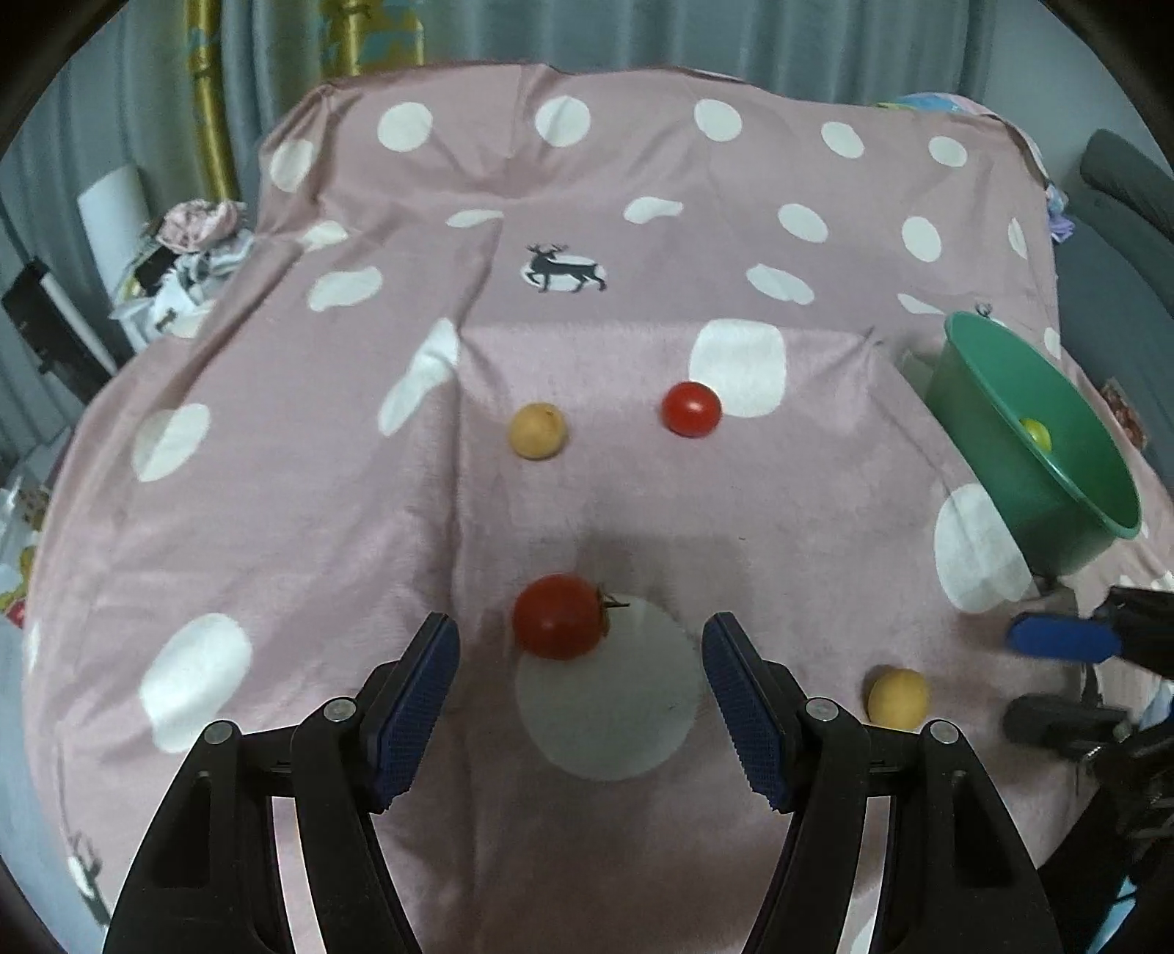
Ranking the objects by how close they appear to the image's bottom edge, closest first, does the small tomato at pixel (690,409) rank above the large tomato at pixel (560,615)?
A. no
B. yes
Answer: A. no
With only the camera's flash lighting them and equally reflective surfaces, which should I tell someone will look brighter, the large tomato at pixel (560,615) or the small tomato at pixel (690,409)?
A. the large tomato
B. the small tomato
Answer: A. the large tomato
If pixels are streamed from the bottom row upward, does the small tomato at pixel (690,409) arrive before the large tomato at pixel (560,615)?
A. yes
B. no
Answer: B. no
